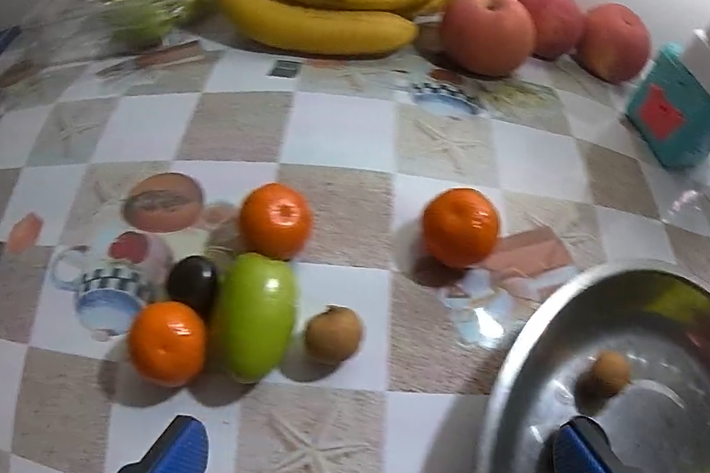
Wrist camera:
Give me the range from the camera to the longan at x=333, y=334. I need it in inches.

Approximately 6.9 in.

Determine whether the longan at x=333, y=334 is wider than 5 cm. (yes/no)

no

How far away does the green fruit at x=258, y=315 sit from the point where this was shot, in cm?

Depth: 16.4 cm.

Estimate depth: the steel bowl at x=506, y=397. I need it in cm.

About 16.1 cm.

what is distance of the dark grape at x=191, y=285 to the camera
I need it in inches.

Looks like 7.1 in.

